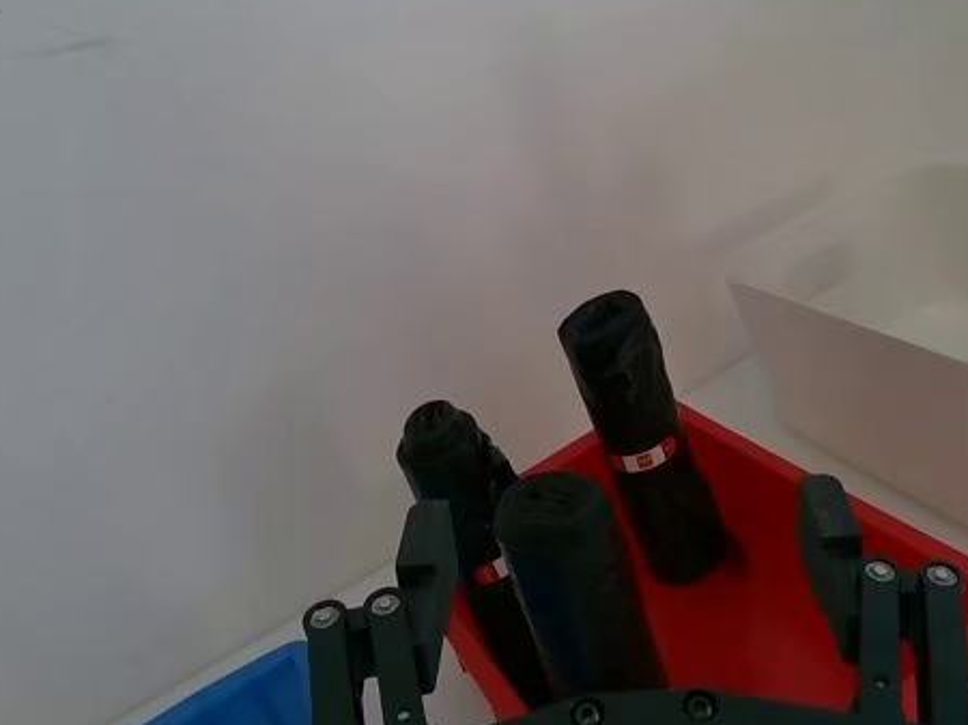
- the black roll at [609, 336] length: 15.7 centimeters
